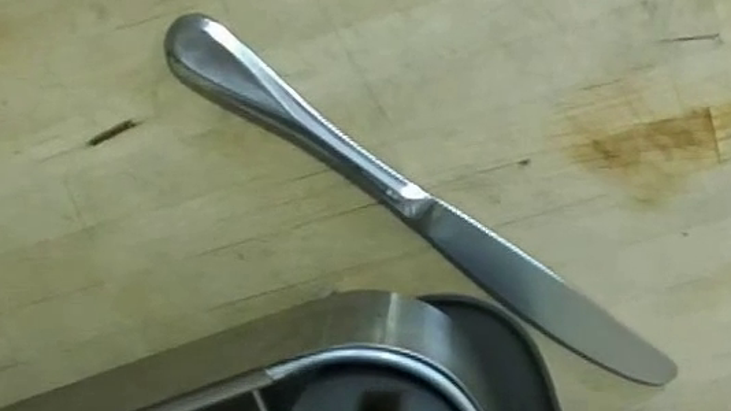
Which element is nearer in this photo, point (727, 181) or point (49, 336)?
point (727, 181)

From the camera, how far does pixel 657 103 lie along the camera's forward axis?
400 millimetres

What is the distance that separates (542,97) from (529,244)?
0.197 ft

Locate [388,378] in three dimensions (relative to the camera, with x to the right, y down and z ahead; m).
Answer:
(0.007, 0.052, 0.300)

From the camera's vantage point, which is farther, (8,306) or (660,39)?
(8,306)

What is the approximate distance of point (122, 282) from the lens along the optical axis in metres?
0.432

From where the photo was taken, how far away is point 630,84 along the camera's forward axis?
15.73 inches

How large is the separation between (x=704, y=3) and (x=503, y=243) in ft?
0.403

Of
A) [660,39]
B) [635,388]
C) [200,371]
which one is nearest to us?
[200,371]

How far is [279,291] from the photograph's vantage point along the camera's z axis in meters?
0.427

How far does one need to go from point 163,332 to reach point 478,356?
0.142m

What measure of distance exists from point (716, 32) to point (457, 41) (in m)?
0.102

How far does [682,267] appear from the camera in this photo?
411 millimetres

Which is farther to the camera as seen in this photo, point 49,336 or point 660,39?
point 49,336

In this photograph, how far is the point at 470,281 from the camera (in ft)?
1.377

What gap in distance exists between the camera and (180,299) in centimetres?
43.1

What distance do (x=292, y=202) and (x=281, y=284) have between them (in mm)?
35

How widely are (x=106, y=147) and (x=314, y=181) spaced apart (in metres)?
0.083

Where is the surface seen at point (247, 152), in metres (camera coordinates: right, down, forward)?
(-0.047, -0.020, 0.417)

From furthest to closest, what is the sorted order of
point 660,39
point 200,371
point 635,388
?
point 635,388 > point 660,39 > point 200,371

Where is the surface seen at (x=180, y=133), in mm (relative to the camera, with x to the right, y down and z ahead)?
(-73, -28, 418)

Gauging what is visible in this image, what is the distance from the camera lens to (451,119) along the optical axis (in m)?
0.408

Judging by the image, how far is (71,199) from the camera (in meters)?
0.426
